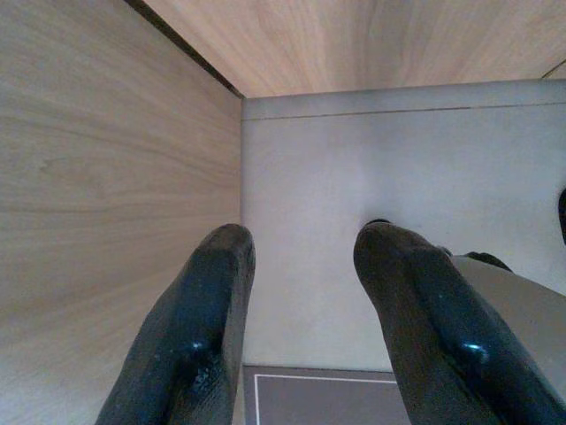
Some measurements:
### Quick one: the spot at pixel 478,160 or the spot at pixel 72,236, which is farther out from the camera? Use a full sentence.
Of the pair the spot at pixel 72,236 and the spot at pixel 478,160, the one farther out is the spot at pixel 478,160.

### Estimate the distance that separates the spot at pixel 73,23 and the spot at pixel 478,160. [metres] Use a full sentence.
The spot at pixel 73,23 and the spot at pixel 478,160 sit about 0.609m from each other.

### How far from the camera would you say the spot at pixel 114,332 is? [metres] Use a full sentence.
By my estimate, the spot at pixel 114,332 is 0.343m from the camera.

